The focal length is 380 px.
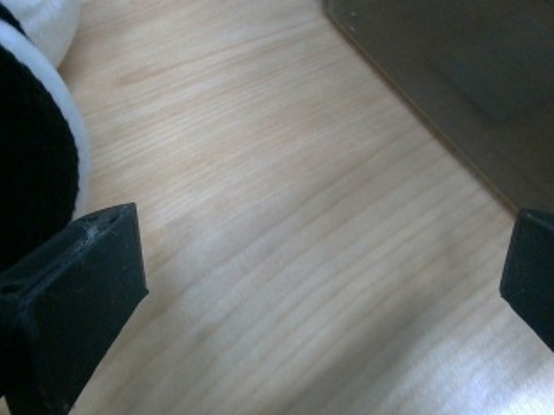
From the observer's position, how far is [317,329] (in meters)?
0.12

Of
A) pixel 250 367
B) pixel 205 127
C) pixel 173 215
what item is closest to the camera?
pixel 250 367

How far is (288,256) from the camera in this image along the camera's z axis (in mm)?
135

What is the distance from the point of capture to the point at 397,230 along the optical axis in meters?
0.14

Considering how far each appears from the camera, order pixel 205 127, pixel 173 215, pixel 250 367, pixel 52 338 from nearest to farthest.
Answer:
1. pixel 52 338
2. pixel 250 367
3. pixel 173 215
4. pixel 205 127

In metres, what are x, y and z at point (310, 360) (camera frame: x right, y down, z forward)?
(0.011, 0.048, 0.118)

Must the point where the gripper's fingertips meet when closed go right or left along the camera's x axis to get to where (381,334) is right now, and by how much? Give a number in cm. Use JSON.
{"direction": "right", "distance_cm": 2.1}

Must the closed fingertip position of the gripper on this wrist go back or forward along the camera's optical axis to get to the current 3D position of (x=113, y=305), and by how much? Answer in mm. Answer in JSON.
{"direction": "back", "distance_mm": 34}

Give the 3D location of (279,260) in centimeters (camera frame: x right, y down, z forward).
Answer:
(0.1, 1.9, 13.4)

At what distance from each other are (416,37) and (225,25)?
99 mm

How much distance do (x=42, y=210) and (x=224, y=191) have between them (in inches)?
2.63

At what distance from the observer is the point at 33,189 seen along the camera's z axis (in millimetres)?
97

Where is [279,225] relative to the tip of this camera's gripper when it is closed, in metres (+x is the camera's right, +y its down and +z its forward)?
(-0.012, 0.000, 0.028)

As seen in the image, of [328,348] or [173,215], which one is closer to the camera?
[328,348]

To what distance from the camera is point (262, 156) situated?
0.511ft

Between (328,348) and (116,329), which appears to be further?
(328,348)

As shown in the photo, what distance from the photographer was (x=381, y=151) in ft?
0.51

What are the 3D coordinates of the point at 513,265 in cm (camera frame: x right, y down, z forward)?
(5.6, 1.4, 8.7)

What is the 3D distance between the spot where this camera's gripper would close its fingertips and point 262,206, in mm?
38

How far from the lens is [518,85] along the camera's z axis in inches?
6.79

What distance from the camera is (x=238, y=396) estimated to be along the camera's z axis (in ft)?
0.37

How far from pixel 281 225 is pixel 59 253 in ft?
0.27

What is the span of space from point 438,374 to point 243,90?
0.453 ft

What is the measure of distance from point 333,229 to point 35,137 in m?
0.10

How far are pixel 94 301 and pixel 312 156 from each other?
10.5 centimetres

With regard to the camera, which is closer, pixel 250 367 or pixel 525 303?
pixel 525 303

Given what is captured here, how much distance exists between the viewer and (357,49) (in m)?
0.19
